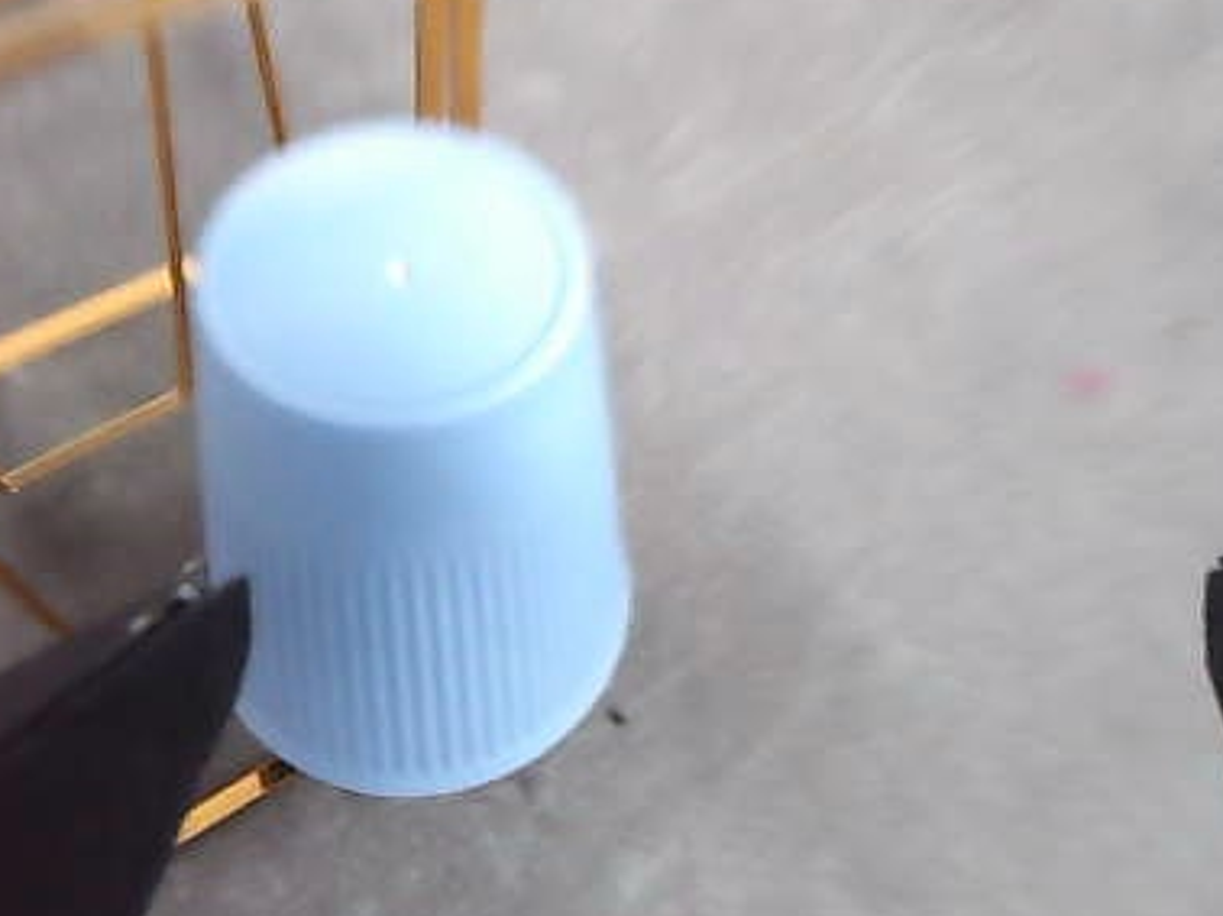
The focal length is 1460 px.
how wide would u say the light blue cup at (x=406, y=396) is
Answer:
roughly 6.4 cm
Estimate the distance from the camera to the light blue cup at (x=406, y=396).
Answer:
roughly 20.5 cm
